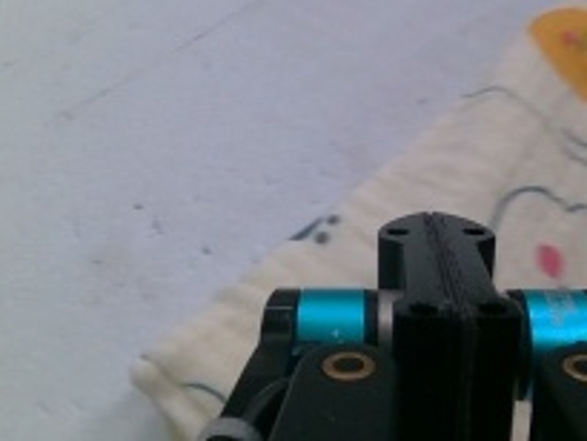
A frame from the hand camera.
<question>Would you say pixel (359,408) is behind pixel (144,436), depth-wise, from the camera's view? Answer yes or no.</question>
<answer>No.</answer>
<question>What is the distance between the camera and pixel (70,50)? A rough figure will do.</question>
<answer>23 cm.</answer>
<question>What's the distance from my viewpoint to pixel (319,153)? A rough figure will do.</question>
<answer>19 cm.</answer>
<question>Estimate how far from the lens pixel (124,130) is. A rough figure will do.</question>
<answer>20 cm.</answer>
